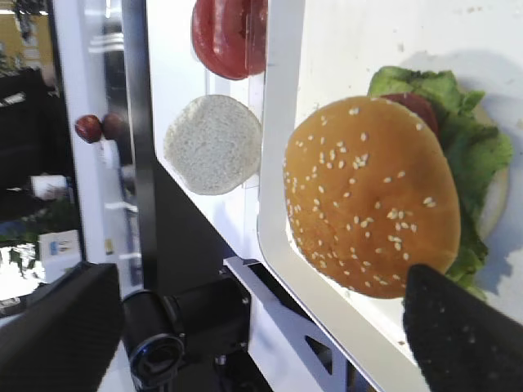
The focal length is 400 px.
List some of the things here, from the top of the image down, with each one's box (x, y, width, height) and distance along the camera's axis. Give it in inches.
- white tray: [258, 0, 265, 392]; 10.7 in
- white tray: [147, 0, 117, 259]; 22.6 in
- green lettuce: [369, 66, 144, 233]; 6.6 in
- red tomato slice: [382, 92, 57, 44]; 7.0 in
- white round bread: [163, 95, 99, 100]; 13.3 in
- sesame burger bun: [284, 96, 177, 202]; 6.0 in
- dark red ball: [75, 115, 27, 29]; 45.9 in

